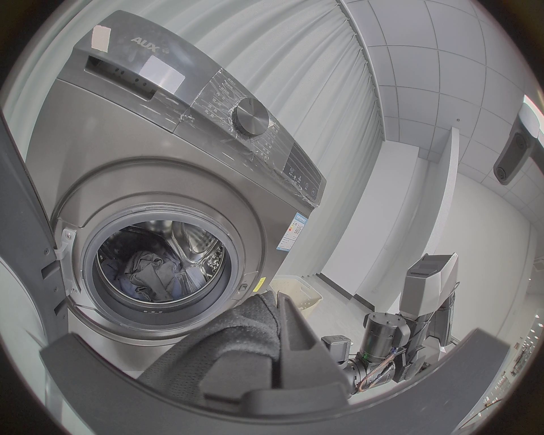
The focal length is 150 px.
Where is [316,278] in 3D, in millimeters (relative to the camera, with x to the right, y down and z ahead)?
(726, 1015, 2251)

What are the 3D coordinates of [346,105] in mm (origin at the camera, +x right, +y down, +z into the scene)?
(732, -1090, 1124)

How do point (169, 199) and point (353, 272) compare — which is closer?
point (169, 199)

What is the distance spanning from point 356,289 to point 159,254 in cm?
254.2

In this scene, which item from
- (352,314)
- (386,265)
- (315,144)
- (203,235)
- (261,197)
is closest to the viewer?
(261,197)

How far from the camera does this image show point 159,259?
389 mm

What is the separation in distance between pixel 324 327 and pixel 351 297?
4.203ft

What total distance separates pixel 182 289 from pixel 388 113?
3.20m

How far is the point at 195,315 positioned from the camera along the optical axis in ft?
1.00

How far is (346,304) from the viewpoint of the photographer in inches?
69.15

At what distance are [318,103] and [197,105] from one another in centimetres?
112.9

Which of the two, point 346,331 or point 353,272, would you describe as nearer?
point 346,331

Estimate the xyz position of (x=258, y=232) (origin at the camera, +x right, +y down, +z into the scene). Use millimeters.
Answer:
(-30, 33, 320)

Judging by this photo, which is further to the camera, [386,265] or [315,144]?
[386,265]

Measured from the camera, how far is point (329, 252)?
2.21m

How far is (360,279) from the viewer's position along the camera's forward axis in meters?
2.00

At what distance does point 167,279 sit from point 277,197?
384 mm

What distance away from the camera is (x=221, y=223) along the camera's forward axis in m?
0.26

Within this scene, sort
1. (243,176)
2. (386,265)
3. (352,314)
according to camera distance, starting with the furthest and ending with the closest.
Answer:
(386,265) > (352,314) > (243,176)

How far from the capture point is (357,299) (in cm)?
202.5

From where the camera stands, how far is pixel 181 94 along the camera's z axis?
0.414 feet

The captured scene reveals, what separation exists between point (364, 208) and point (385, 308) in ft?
5.10

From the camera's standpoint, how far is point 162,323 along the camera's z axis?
0.26 meters
